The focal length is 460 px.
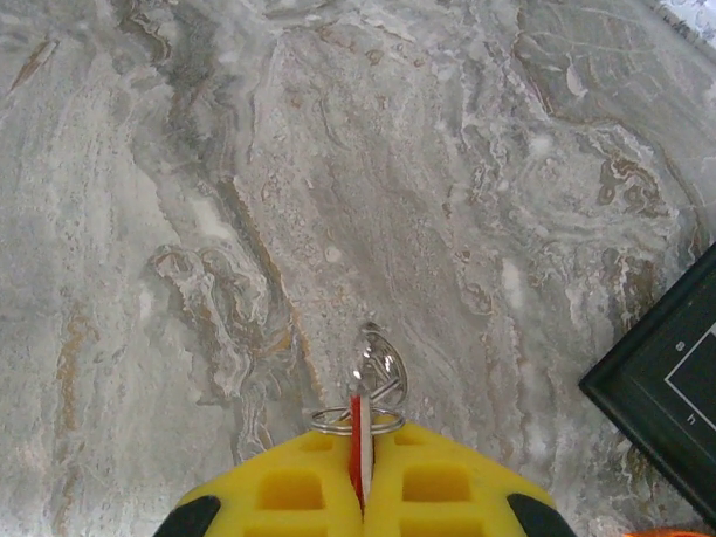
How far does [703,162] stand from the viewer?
331 mm

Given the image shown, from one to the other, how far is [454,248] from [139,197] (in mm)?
206

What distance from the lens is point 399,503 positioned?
6.1 centimetres

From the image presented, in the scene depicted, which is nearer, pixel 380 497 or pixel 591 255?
pixel 380 497

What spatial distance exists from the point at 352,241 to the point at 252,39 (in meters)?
0.185

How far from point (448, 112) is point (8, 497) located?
35.1 cm

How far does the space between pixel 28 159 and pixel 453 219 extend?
0.283 meters

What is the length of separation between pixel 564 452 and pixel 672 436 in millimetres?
53

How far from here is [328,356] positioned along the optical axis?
0.264 metres

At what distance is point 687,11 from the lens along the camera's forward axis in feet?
1.279

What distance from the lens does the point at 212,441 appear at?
0.244m

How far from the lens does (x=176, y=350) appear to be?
0.853 ft

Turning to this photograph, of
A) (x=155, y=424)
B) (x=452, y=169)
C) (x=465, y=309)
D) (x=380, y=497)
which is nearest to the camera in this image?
(x=380, y=497)

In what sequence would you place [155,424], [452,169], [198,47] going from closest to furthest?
[155,424] < [452,169] < [198,47]

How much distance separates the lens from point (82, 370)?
253mm

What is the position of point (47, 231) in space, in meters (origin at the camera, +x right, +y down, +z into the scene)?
(-0.194, -0.023, 0.282)

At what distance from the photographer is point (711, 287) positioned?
0.250 metres

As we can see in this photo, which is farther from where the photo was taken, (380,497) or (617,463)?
(617,463)

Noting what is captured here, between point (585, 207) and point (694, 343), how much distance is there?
0.111 meters

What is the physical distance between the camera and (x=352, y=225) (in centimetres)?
29.5

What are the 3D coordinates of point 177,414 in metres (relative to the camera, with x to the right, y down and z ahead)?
(-0.099, 0.080, 0.248)

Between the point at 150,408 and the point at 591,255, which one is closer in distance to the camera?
the point at 150,408

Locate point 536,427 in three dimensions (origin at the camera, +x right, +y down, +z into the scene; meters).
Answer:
(0.101, 0.090, 0.256)
